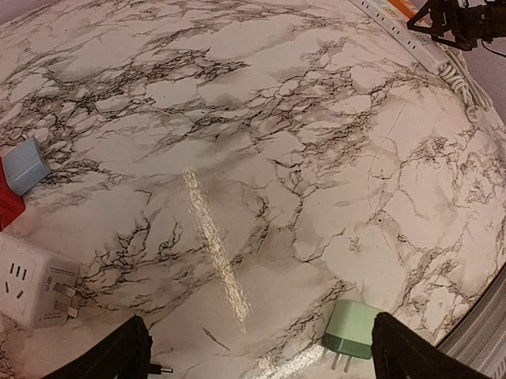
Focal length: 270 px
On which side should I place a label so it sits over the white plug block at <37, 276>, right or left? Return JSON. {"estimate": "left"}
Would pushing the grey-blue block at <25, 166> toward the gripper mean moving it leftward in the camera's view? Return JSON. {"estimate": "no"}
